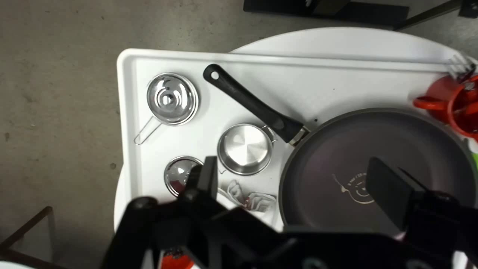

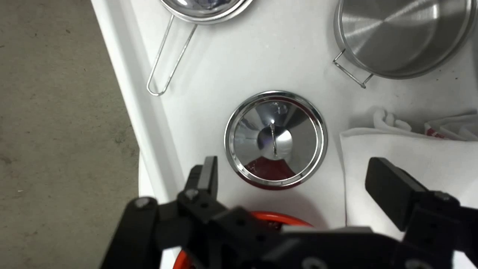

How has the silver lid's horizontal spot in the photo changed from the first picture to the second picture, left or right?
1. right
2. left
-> 1
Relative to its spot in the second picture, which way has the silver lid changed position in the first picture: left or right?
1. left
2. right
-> 1
